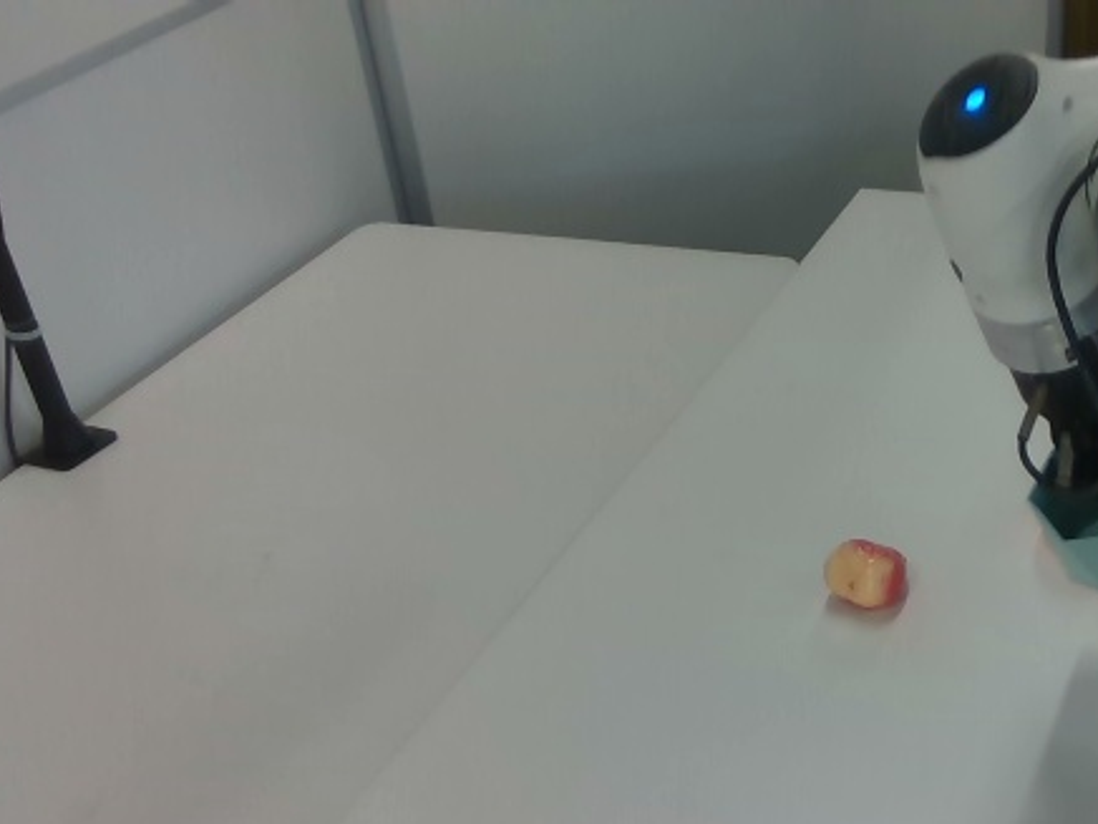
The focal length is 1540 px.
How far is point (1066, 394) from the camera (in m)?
0.944
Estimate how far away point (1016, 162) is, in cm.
79.3
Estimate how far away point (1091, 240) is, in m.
0.864
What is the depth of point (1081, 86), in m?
0.795
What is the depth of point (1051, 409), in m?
0.961
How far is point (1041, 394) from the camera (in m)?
0.952
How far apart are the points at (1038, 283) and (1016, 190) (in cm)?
7.1
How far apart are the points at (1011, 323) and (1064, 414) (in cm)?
9.6
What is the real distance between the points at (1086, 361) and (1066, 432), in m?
0.061
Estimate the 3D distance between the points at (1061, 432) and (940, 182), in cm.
22.1
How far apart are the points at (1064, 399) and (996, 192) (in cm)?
18.1
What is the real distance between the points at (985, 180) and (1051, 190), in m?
0.039
